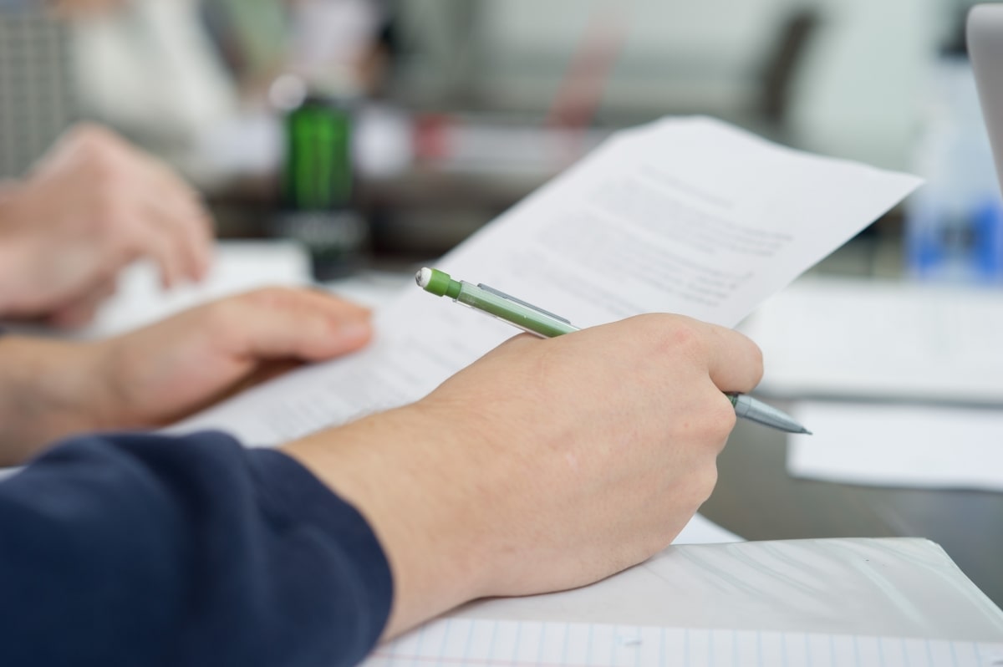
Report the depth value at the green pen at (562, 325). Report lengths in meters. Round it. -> approximately 0.47 meters
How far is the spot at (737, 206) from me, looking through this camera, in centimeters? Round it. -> approximately 53 centimeters
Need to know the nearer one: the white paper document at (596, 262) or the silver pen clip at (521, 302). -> the silver pen clip
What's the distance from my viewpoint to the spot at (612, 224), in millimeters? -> approximately 559 millimeters
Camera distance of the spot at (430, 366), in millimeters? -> approximately 552 millimeters
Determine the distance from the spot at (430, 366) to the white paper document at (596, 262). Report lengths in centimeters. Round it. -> approximately 7 centimeters
